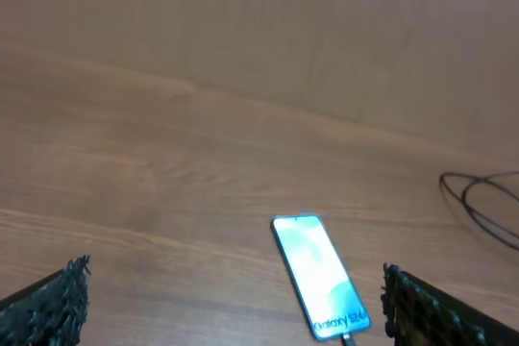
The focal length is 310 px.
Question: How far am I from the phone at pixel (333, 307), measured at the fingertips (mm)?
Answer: 308mm

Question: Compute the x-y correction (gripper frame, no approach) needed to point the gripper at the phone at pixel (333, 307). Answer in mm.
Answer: 108mm right, 223mm down

